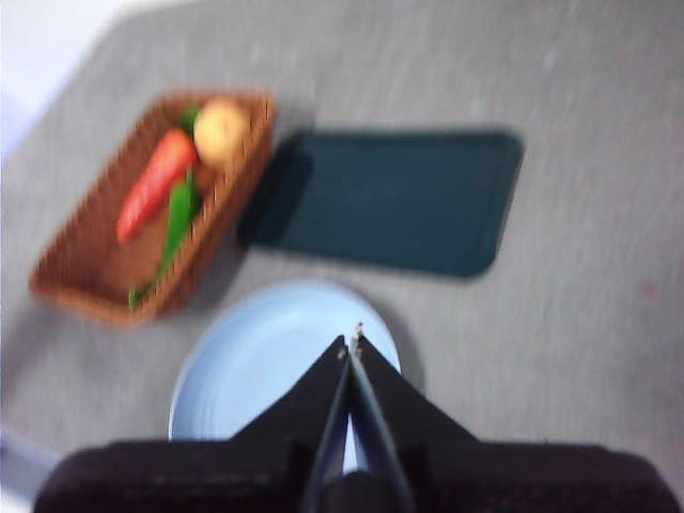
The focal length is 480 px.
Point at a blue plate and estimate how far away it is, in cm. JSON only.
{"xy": [260, 347], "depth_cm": 43.8}
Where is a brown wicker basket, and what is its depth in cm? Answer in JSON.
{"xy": [83, 273], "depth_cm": 53.3}
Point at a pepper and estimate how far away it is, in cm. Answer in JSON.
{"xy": [184, 202], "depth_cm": 51.5}
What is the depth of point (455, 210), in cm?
43.0
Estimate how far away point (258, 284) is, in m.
0.47
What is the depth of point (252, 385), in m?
0.42
